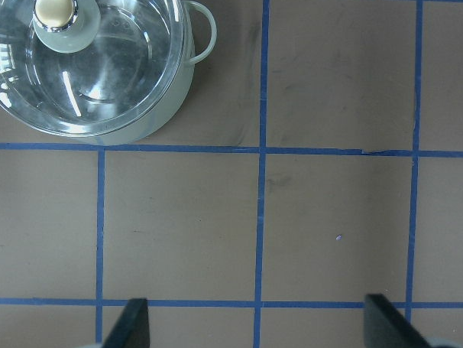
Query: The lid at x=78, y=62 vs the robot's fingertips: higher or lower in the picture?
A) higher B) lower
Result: A
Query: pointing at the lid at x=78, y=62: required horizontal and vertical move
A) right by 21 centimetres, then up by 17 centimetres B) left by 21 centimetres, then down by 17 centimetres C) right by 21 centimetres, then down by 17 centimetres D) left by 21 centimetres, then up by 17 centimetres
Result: D
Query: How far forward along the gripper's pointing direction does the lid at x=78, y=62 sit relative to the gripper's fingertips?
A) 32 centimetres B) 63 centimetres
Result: A
